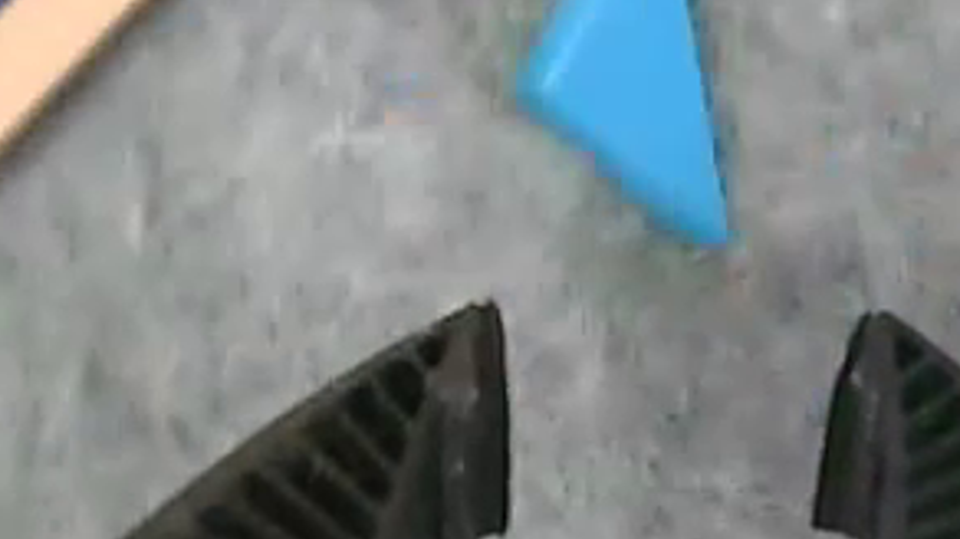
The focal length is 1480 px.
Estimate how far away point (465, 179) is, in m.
0.189
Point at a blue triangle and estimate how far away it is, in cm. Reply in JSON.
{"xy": [636, 64], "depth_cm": 18.3}
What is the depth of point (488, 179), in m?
0.190
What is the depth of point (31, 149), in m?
0.178
